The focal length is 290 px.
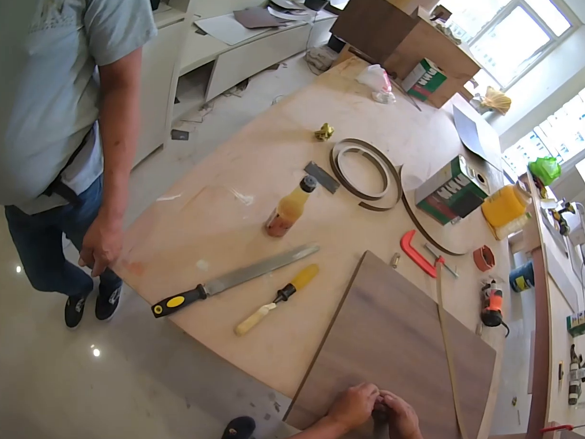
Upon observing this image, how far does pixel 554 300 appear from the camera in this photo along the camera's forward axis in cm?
112.9

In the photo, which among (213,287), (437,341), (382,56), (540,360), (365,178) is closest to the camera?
(213,287)

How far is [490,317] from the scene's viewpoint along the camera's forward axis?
800 millimetres

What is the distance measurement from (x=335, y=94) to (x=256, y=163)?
0.572 m

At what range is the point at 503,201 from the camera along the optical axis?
1098mm

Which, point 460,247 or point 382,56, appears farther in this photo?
point 382,56

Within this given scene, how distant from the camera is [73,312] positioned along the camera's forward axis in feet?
3.261

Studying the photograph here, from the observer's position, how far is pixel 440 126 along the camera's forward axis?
1472mm

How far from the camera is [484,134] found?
1787 millimetres

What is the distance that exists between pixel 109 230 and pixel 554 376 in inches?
70.32

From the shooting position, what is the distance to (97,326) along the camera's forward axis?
1045mm

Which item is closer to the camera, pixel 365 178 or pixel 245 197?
pixel 245 197

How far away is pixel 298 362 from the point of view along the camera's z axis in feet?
1.837

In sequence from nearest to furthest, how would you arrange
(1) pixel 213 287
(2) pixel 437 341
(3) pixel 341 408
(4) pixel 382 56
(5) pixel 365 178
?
(3) pixel 341 408
(1) pixel 213 287
(2) pixel 437 341
(5) pixel 365 178
(4) pixel 382 56

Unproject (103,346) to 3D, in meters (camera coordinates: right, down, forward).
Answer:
(-0.858, 0.530, 1.013)

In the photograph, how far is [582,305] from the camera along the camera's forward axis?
135.0cm

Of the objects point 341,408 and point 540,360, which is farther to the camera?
point 540,360

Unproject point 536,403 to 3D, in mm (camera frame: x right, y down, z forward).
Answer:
(1216, 917, 865)

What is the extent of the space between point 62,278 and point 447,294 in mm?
1522

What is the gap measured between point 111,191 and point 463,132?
1.871 meters

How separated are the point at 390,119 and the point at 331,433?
3.947ft

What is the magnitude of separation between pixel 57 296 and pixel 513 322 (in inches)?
142.47

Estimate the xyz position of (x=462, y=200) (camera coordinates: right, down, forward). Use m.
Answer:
(0.565, -0.072, 0.866)
